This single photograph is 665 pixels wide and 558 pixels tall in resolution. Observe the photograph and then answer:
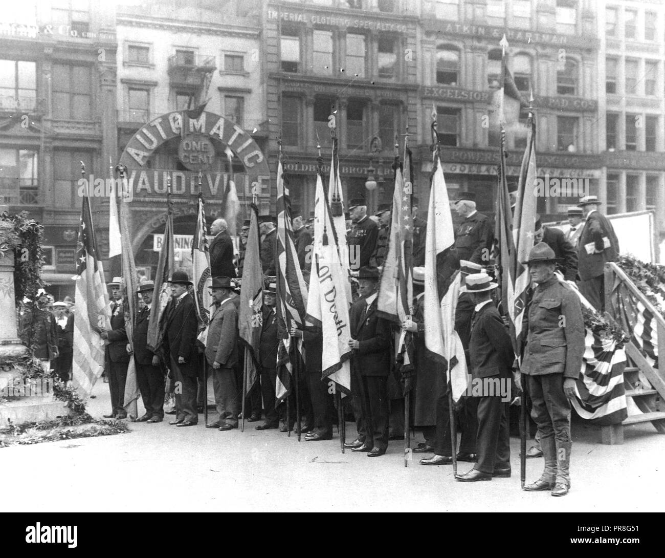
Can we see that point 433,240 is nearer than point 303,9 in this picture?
Yes

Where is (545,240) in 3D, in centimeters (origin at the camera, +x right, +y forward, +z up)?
(295, 1075, 54)

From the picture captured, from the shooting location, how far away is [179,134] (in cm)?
3130

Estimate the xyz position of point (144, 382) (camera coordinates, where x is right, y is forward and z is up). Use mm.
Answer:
(-3074, 12664, -1686)

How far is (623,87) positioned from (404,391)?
25915 millimetres

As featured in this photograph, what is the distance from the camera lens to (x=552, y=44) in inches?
1173

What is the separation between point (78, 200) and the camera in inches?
1281

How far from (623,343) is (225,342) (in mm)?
5628

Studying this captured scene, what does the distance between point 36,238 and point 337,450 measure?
5.86 meters

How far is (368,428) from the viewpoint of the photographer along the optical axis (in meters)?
9.59

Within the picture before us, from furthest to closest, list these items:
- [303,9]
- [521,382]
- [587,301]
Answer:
[303,9]
[587,301]
[521,382]

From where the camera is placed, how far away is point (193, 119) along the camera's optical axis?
31266 mm

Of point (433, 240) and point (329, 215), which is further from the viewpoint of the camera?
point (329, 215)

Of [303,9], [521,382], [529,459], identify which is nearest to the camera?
[521,382]

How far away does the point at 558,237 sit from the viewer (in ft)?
34.8

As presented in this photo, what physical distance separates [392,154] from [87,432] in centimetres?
2333

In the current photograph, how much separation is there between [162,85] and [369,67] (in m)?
8.80

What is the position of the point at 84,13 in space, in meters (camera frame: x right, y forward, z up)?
(-10.22, 31.94, 10.94)

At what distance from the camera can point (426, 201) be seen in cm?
2969

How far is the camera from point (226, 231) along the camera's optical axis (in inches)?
532

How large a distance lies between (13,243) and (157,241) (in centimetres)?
1552

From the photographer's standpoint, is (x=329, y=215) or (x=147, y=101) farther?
(x=147, y=101)

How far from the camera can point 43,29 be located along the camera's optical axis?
3145cm
